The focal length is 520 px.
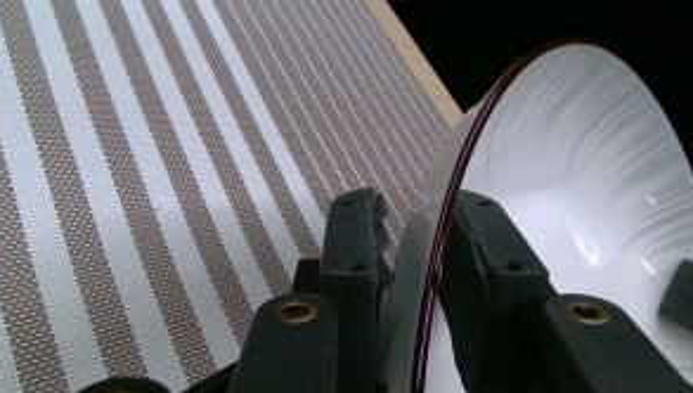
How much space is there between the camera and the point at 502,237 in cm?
8.4

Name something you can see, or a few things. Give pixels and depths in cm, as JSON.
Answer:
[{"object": "placemat", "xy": [102, 138], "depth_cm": 21.7}]

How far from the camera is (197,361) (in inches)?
7.20

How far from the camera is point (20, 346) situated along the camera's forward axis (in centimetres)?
15.8

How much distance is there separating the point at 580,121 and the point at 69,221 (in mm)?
180

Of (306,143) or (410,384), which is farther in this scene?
(306,143)

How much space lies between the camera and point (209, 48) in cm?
28.7

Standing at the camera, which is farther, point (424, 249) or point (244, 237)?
point (244, 237)

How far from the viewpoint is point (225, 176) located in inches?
9.44

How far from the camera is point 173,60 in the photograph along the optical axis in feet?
0.87

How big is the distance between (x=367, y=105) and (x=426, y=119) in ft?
0.17

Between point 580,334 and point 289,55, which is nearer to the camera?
point 580,334

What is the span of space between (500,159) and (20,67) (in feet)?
0.64

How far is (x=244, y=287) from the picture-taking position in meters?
0.21

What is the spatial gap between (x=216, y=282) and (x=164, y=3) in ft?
0.56

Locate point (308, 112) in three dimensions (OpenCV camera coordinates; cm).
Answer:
(-2.2, -4.8, 29.9)

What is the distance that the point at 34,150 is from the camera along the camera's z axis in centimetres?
19.8

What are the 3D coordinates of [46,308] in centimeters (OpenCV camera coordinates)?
(-9.7, 3.6, 16.8)
